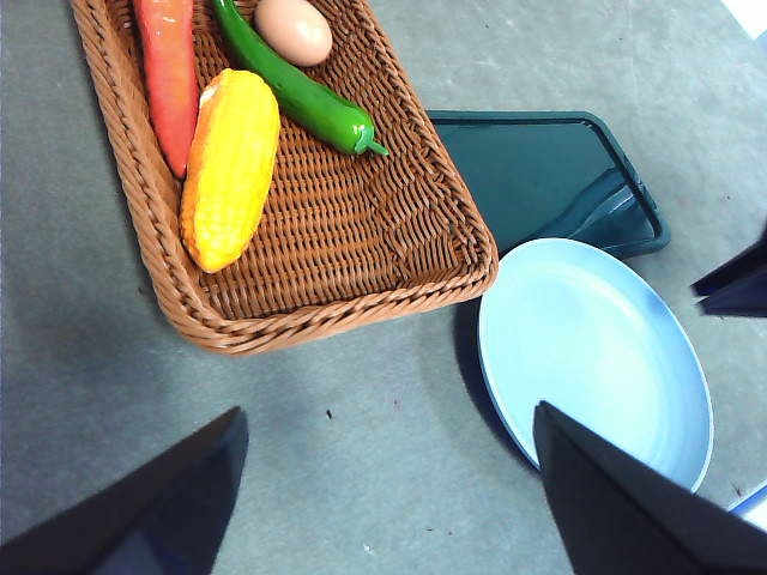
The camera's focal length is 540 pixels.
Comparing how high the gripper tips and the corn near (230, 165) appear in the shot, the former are lower.
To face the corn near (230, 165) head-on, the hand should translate 3.5 inches left and 1.2 inches up.
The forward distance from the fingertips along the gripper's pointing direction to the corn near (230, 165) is 7.7 inches.
